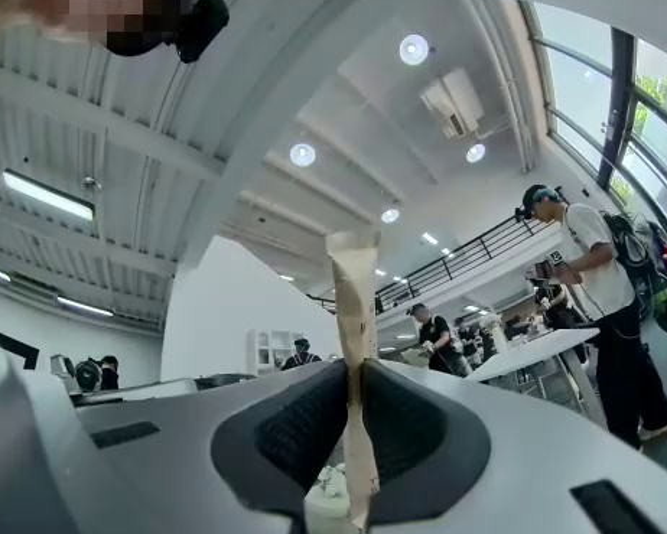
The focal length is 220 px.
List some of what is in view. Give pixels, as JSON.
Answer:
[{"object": "packet", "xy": [354, 311]}]

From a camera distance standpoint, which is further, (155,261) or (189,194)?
(155,261)

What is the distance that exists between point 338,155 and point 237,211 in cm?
338.9

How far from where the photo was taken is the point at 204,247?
220.0 centimetres

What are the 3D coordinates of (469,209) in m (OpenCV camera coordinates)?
(3.723, -1.552, 5.163)

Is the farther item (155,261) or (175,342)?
(155,261)

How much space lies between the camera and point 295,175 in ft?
17.77

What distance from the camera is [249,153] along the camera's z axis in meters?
1.39

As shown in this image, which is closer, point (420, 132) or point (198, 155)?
point (198, 155)

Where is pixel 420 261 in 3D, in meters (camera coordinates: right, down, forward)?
(2.767, -0.146, 6.568)

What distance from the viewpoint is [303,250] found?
325.25 inches

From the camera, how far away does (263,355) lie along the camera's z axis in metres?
3.29

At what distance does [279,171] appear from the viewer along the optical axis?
537.3 centimetres

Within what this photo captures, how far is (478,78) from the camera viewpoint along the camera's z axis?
3.02m

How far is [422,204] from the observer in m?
6.25

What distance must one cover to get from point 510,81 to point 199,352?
6449 mm

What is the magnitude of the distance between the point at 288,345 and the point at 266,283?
1231 mm

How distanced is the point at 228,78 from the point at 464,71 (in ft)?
13.56
